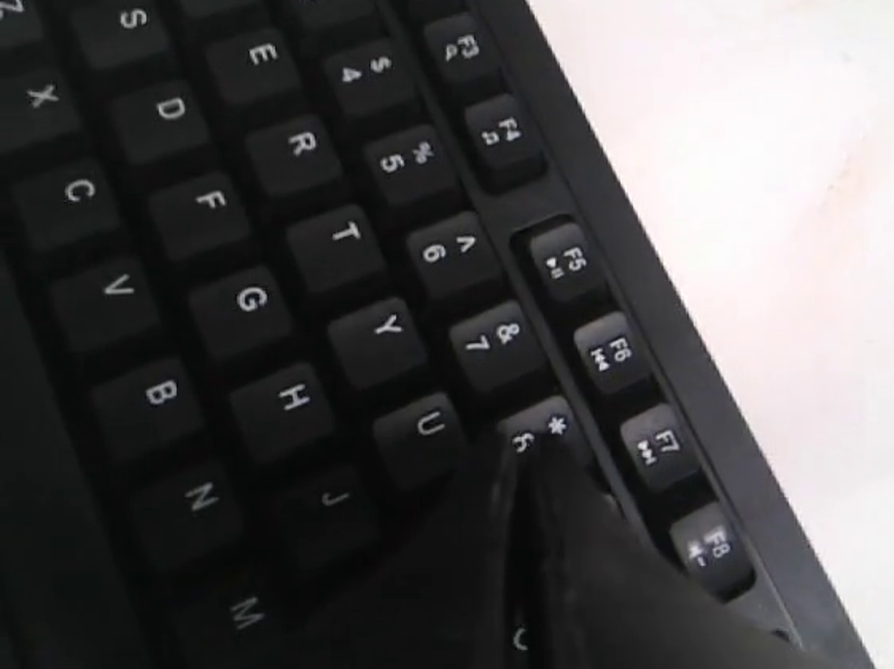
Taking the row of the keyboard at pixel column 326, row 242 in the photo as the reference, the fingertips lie below it.
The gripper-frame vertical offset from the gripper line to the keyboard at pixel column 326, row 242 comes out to 3.7 centimetres up.
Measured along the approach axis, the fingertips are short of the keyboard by 3.5 centimetres.
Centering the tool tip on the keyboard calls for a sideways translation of 3.3 centimetres left.
